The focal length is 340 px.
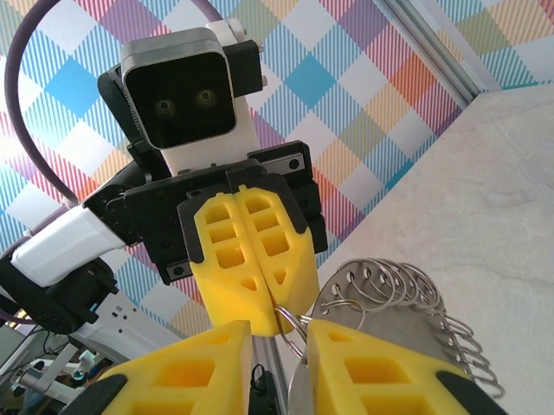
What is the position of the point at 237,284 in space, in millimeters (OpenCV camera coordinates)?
(-13, 28, 124)

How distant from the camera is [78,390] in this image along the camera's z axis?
123.1cm

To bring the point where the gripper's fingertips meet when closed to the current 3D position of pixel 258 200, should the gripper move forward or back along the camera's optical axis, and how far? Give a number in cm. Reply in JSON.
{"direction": "forward", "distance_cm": 6.0}

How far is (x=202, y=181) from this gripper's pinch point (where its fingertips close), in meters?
0.100

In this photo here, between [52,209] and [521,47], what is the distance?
98.3cm

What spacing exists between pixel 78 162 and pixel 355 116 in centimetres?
62.2

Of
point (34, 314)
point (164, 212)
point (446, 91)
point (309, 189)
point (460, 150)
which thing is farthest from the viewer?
point (446, 91)

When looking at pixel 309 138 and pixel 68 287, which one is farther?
pixel 309 138

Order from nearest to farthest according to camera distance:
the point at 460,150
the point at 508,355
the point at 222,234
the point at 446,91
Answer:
the point at 222,234
the point at 508,355
the point at 460,150
the point at 446,91

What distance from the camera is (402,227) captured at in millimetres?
644

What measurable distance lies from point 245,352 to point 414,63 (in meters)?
0.863

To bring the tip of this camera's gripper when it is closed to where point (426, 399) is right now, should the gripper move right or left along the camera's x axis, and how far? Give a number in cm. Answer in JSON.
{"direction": "right", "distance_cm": 2.4}

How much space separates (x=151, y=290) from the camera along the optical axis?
808 mm

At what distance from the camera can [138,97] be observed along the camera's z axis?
0.449ft

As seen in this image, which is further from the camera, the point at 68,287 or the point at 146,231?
the point at 68,287

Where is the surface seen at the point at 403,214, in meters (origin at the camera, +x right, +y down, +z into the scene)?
(0.258, 0.012, 0.668)

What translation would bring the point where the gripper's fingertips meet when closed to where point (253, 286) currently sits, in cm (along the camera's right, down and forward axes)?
(-0.9, -0.6, 3.4)

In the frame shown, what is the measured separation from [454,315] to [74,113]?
0.773 meters

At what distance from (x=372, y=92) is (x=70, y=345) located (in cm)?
97.4

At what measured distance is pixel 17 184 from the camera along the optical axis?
28.07 inches

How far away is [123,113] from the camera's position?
9.56 inches

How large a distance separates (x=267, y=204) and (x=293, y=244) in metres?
0.026

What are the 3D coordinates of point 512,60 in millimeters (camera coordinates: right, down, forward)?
(459, -285, 644)

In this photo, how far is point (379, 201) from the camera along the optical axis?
2.551 ft

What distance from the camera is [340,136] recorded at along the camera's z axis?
2.604ft

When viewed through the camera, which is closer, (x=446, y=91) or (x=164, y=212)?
(x=164, y=212)

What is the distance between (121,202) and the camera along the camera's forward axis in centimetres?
27.3
